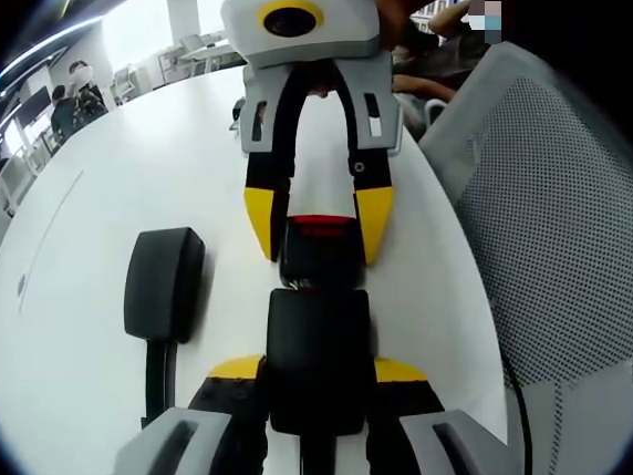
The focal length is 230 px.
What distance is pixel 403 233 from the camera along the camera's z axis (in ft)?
0.566

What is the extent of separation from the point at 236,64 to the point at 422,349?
2.605 m

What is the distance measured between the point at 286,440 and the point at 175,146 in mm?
327

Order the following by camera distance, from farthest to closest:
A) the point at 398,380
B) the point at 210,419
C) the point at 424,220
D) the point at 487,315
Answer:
1. the point at 424,220
2. the point at 487,315
3. the point at 398,380
4. the point at 210,419

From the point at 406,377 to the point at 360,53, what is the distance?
16.5 centimetres

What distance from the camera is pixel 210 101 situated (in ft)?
1.121

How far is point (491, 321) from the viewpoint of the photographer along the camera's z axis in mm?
129

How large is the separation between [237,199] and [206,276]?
0.072 meters

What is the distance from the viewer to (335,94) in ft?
1.092

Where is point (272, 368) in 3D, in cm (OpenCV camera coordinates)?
(-1.9, 5.7, 9.0)

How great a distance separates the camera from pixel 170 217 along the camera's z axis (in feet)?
0.592

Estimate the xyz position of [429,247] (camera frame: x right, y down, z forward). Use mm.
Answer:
(87, 7, 166)

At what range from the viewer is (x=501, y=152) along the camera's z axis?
6.40 inches

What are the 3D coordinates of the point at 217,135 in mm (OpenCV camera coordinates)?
(-125, -130, 258)

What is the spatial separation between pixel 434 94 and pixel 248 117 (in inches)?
32.46

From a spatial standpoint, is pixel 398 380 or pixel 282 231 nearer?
pixel 398 380

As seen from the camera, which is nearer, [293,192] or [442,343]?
[442,343]

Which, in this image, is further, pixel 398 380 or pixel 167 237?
pixel 167 237

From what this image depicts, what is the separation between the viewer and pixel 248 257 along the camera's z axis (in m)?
0.159

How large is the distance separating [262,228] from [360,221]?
0.198 feet

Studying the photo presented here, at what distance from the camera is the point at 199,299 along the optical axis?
0.457 ft

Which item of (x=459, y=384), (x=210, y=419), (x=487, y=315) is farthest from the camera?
(x=487, y=315)

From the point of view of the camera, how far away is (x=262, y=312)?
0.137 m
